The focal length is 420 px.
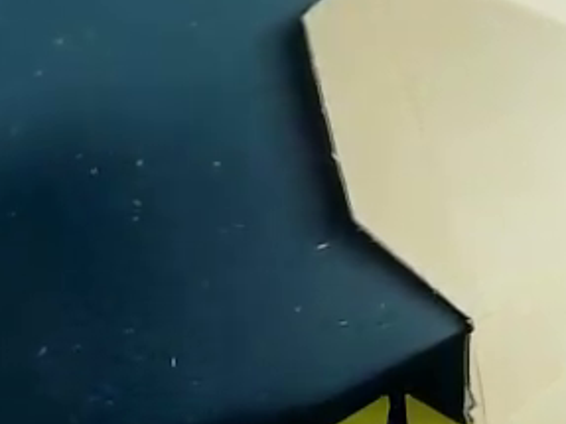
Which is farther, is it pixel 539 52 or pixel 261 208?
pixel 539 52

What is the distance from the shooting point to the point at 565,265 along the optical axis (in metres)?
0.141

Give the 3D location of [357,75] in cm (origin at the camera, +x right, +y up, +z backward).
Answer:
(2.1, 4.2, -12.0)

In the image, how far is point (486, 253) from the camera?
126 millimetres

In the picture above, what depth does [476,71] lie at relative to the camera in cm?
14.7

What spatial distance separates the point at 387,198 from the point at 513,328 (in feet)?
0.221

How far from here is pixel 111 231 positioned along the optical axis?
9.4 cm

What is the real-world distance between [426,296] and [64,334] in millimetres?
101

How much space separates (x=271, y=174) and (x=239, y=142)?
1.2cm

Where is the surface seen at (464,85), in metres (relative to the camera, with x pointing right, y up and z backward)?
(0.066, 0.050, -0.142)

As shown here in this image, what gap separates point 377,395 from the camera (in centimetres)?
10.5

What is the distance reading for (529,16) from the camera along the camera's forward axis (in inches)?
6.97

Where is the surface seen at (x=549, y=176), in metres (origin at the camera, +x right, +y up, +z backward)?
(0.111, 0.018, -0.149)

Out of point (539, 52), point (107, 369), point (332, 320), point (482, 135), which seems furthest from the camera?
point (539, 52)

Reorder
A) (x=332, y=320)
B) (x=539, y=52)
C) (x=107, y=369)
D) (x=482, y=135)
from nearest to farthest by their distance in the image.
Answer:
(x=107, y=369) < (x=332, y=320) < (x=482, y=135) < (x=539, y=52)

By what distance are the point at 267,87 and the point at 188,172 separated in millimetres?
34

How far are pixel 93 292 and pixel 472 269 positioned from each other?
0.111m

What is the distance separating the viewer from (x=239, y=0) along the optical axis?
4.73 inches

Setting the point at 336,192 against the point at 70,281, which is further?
the point at 336,192

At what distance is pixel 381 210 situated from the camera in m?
0.111

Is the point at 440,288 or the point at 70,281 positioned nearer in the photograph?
the point at 70,281

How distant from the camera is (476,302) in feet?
0.392
